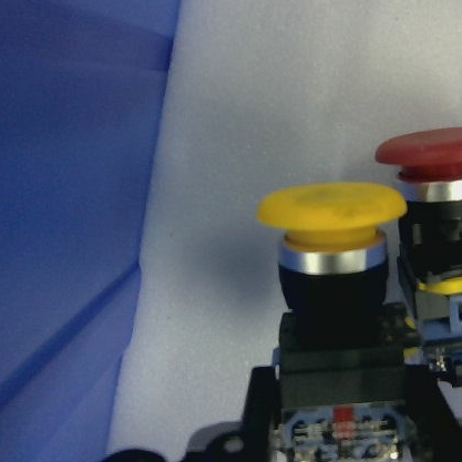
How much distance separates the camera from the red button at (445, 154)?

146 mm.

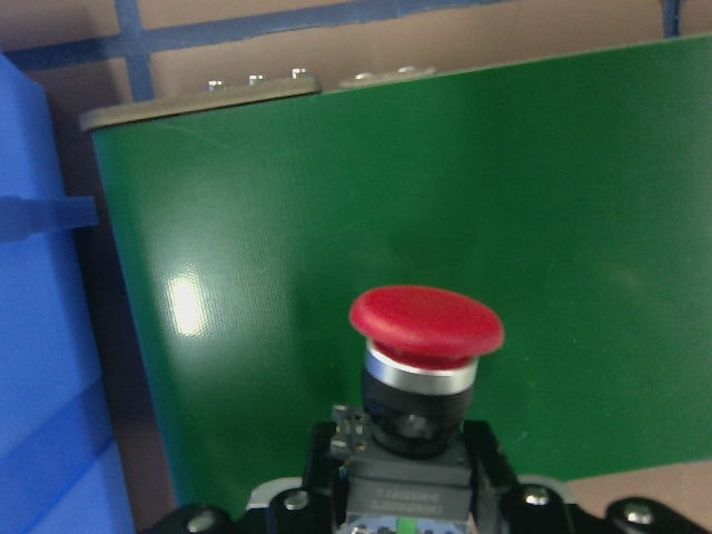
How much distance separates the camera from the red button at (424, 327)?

135 mm.

